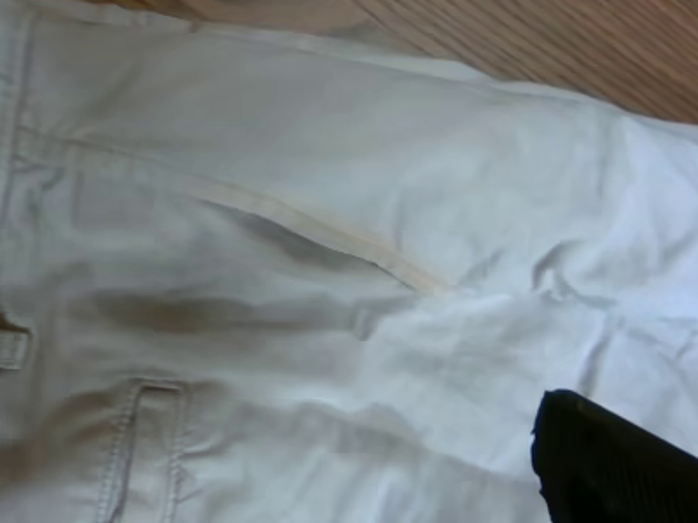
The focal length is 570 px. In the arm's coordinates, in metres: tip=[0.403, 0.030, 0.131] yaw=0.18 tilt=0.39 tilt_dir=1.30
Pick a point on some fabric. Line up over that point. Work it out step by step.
Fabric: pixel (268, 249)
Spot straight below the gripper: (205, 260)
Offset right in the image ≈ 0.025 m
Offset up in the image ≈ 0.004 m
Image right, in the arm's axes = (cos(yaw), sin(yaw)) = (cos(0.18), sin(0.18)) = (0.984, 0.179)
Image up, in the arm's axes = (-sin(yaw), cos(yaw)) = (-0.179, 0.984)
Move = offset right × image right + offset up × image up = 0.025 × (0.984, 0.179) + 0.004 × (-0.179, 0.984) = (0.024, 0.008) m
Target = tip + move = (0.403, 0.030) + (0.024, 0.008) = (0.427, 0.038) m
Distance to move = √(0.024² + 0.008²) = 0.025 m
Lined up to begin with (within 0.02 m)? 0.025 ≥ 0.02, so no
